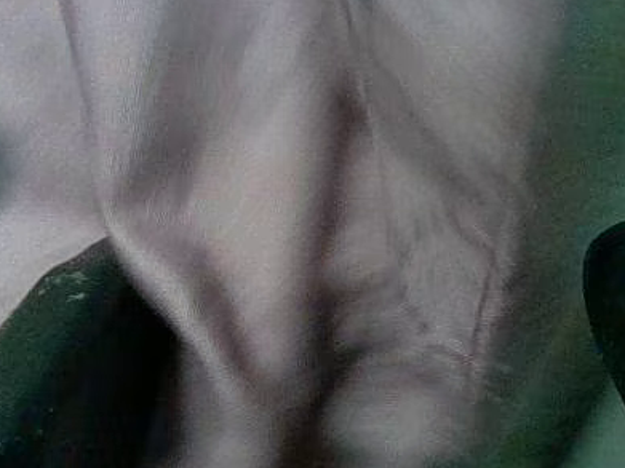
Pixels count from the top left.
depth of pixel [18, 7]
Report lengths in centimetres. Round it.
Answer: approx. 9 cm
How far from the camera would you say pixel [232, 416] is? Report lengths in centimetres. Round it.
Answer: approx. 8 cm
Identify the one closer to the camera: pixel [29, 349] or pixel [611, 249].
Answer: pixel [29, 349]
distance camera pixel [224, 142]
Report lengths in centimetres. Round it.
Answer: approx. 8 cm
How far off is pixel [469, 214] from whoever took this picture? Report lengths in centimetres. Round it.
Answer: approx. 9 cm
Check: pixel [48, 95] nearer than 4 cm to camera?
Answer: no
